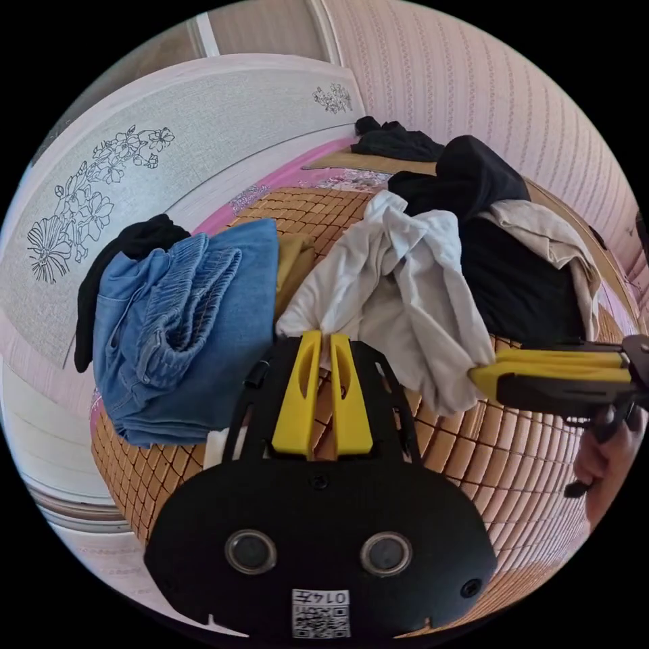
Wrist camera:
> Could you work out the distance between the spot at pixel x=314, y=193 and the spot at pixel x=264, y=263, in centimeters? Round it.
approximately 33 cm
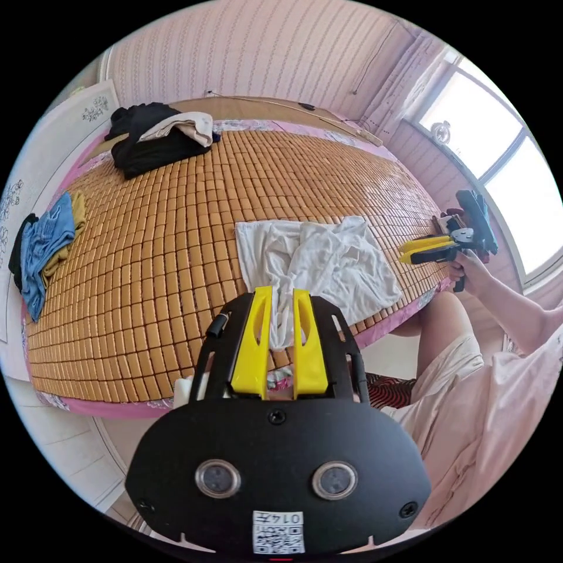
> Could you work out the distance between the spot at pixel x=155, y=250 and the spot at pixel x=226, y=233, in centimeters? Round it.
approximately 14 cm
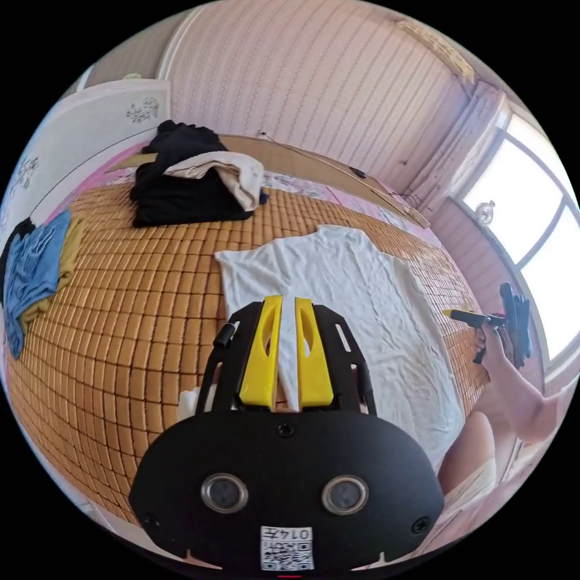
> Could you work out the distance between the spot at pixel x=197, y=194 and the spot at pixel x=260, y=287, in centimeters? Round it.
approximately 27 cm
